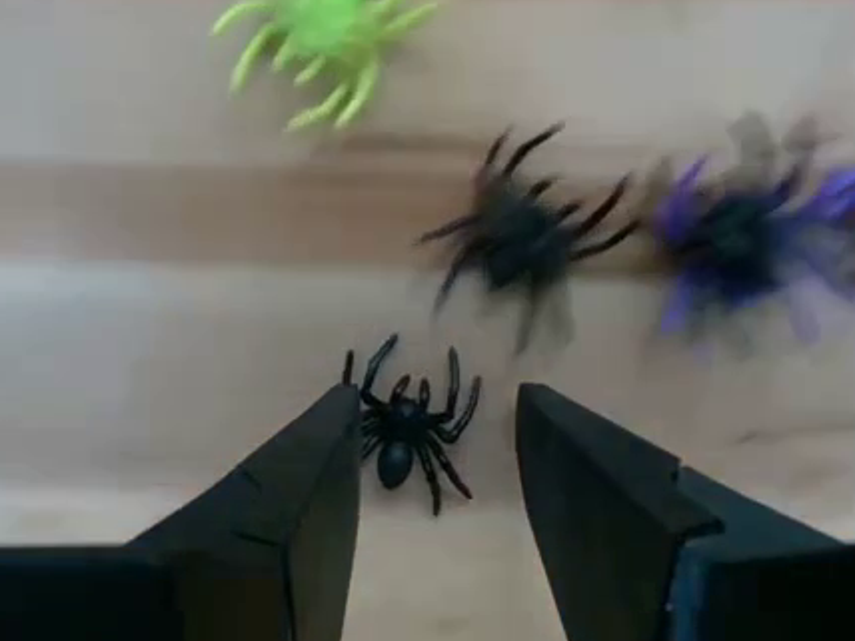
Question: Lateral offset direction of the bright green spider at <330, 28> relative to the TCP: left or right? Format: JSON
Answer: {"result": "left"}

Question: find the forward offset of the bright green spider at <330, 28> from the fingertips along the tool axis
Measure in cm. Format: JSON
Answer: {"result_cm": 1.2}

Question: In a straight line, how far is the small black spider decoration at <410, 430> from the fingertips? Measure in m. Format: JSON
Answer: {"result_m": 0.010}

